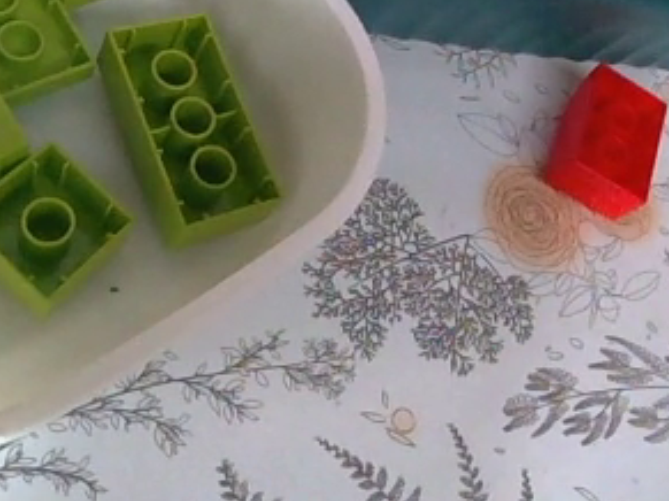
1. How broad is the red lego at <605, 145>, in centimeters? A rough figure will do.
Best guess: 4 cm.
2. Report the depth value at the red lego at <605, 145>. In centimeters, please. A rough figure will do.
Close to 32 cm.
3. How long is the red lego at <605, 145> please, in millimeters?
It measures roughly 50 mm.
